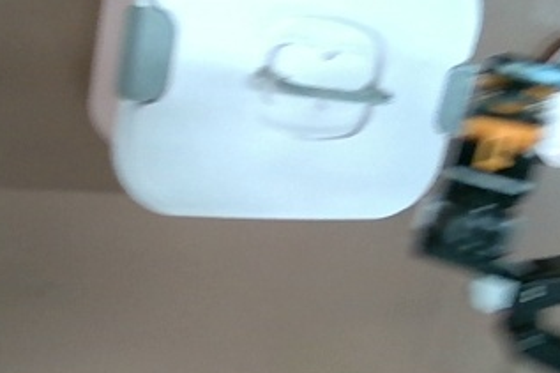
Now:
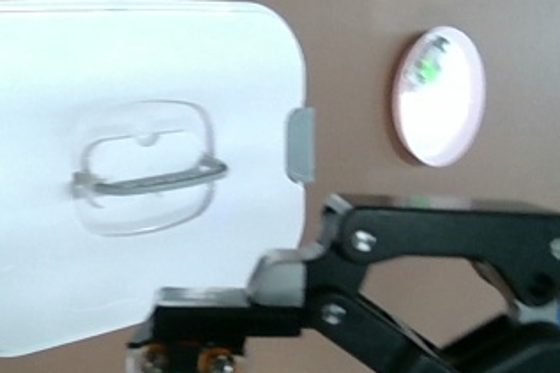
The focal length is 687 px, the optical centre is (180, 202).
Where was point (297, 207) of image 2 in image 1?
[433, 158]
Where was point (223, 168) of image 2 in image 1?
[386, 98]
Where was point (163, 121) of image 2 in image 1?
[345, 42]
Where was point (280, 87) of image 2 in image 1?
[452, 39]
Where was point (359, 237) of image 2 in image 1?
moved
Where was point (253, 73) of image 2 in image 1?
[433, 19]
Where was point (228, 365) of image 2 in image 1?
moved
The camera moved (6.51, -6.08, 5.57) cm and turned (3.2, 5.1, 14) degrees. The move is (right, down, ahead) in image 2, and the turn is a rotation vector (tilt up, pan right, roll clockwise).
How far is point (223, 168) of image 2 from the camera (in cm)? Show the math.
In image 1: (386, 98)
Lens distortion: small
Corrected for the turn = (386, 98) rotated by (-3.2, -5.1, -14) degrees = (295, 100)
Parallax in x = 295 - 223 = 72 px
Pixels from centre = 295 - 180 = 115 px
Depth = (focal length * move right - pixels from centre * move ahead) / parallax = (687 * 6.51 - 115 * 5.57) / 72 = (4472.37 - 640.55) / 72 = 3831.82 / 72 = 53.2 cm
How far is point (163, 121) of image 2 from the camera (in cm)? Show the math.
In image 1: (345, 42)
Lens distortion: small
Corrected for the turn = (345, 42) rotated by (-3.2, -5.1, -14) degrees = (243, 57)
Parallax in x = 243 - 163 = 80 px
Pixels from centre = 243 - 180 = 63 px
Depth = (focal length * move right - pixels from centre * move ahead) / parallax = (687 * 6.51 - 63 * 5.57) / 80 = (4472.37 - 350.91) / 80 = 4121.46 / 80 = 51.5 cm
